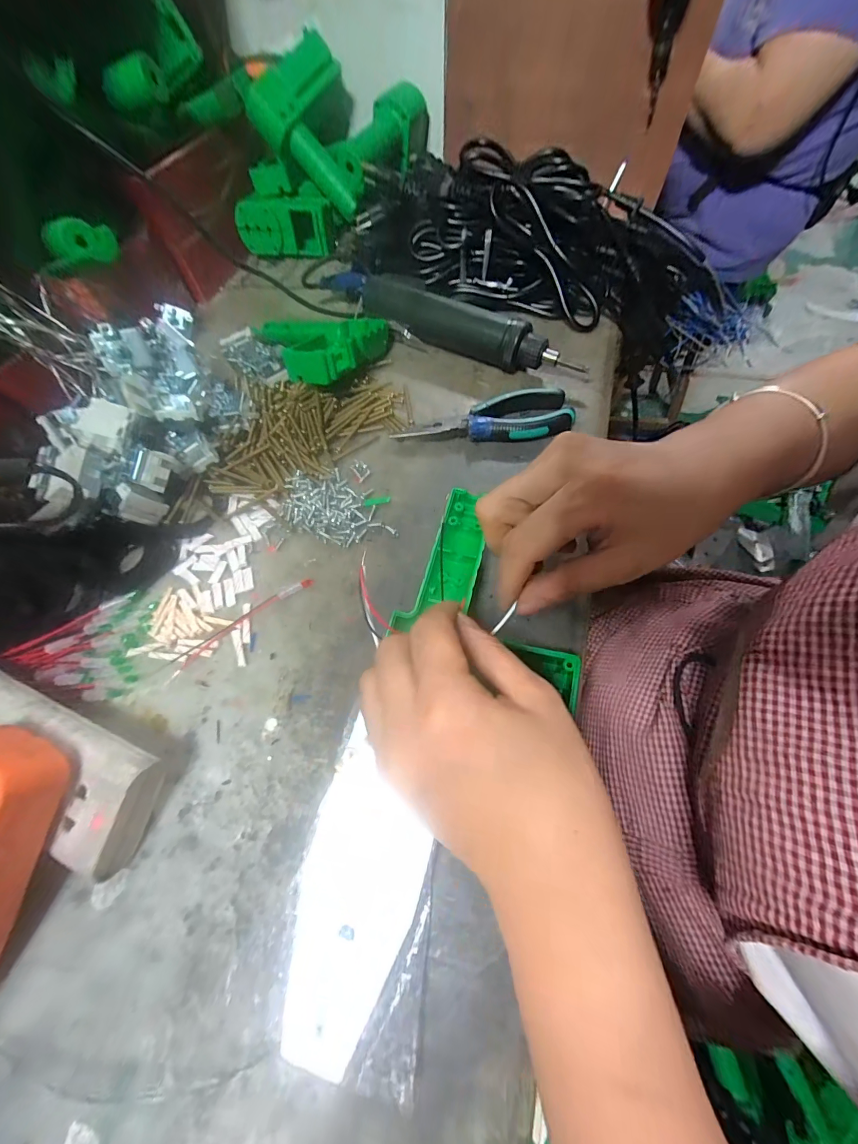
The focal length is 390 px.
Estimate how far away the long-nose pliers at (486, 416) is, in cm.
35.2
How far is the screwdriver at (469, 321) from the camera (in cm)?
40.1
